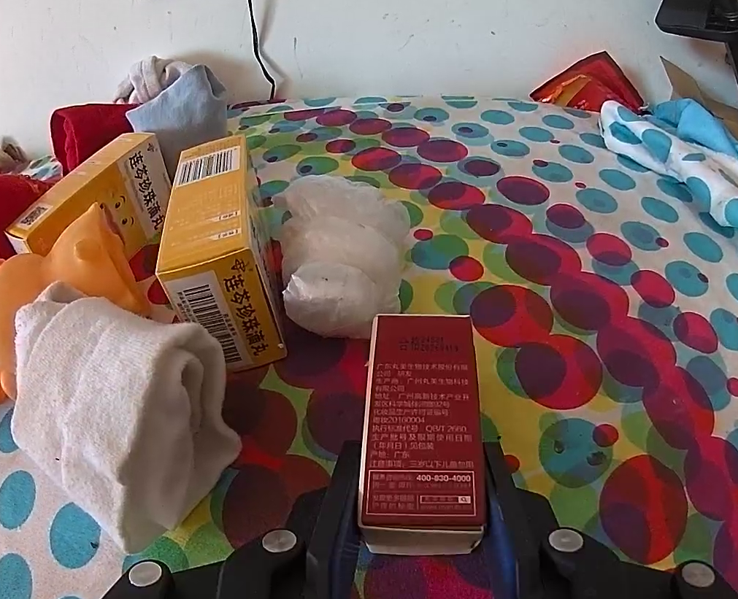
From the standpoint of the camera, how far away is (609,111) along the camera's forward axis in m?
0.25

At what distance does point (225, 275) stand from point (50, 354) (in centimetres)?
5.7

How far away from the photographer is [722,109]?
0.844 ft

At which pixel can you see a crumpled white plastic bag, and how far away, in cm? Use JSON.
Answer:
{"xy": [341, 263], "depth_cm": 13.8}

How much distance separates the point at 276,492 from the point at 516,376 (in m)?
0.09

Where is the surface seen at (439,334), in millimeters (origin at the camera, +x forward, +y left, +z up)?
(119, -19, -9)

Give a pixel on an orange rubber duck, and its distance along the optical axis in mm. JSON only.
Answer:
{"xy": [55, 271], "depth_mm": 136}

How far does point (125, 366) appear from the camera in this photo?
0.10 m

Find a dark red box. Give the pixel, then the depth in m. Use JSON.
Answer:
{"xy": [423, 424], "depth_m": 0.101}

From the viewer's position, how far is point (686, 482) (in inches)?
4.23

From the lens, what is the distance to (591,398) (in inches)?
5.29

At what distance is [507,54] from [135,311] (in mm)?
306

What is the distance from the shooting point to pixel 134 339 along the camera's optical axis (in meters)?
0.10

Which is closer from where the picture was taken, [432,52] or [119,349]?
[119,349]

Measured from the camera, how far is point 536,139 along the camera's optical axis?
0.27m

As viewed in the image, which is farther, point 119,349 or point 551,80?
point 551,80

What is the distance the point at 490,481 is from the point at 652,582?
0.145 feet

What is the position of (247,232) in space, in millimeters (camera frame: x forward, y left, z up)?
(128, 36, 20)

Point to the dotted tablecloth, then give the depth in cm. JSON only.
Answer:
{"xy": [677, 395], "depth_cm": 13.1}

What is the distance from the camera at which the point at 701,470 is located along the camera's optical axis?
10.9 centimetres
